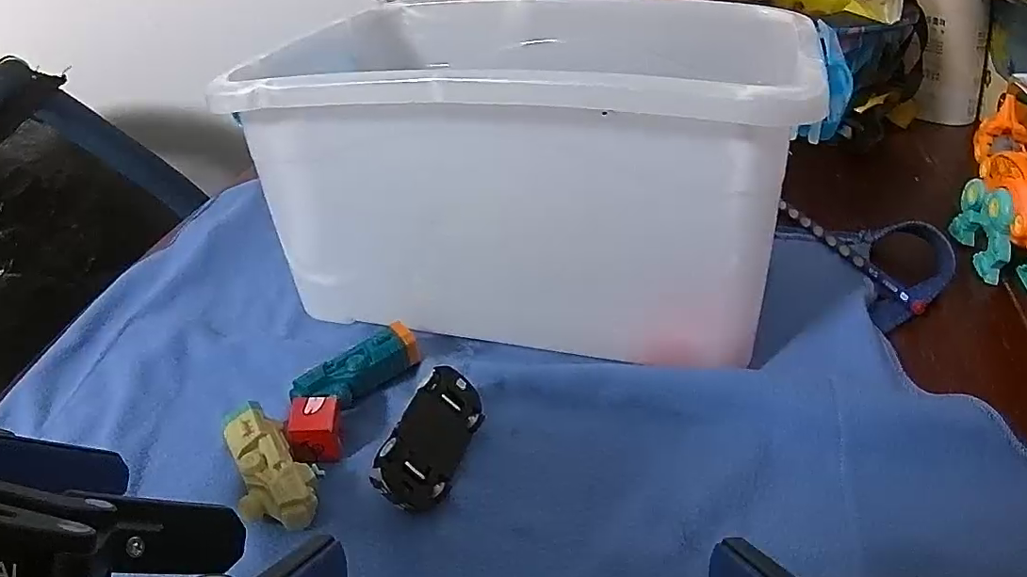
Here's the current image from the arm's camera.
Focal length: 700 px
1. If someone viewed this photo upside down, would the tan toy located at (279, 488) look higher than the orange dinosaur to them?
Yes.
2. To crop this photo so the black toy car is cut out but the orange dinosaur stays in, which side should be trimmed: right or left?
Left.
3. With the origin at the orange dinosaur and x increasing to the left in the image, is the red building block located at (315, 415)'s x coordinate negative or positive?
Positive.
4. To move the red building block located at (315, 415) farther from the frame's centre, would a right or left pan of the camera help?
Right.
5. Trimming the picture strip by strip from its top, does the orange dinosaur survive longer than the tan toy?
No.
